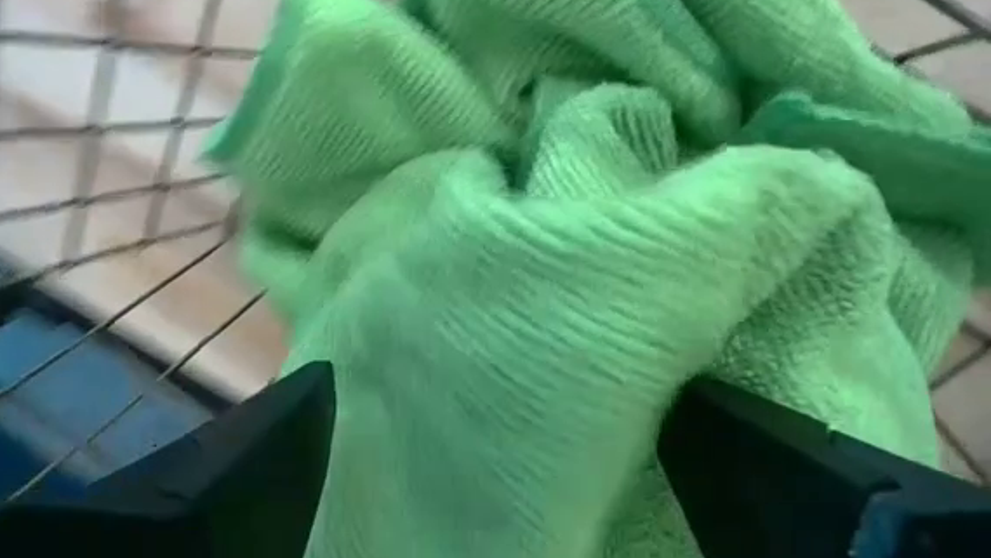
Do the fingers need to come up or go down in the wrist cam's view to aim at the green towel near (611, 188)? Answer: To be aimed dead at the green towel near (611, 188), I should move in my camera view up.
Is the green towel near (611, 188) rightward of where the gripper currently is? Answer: Yes.
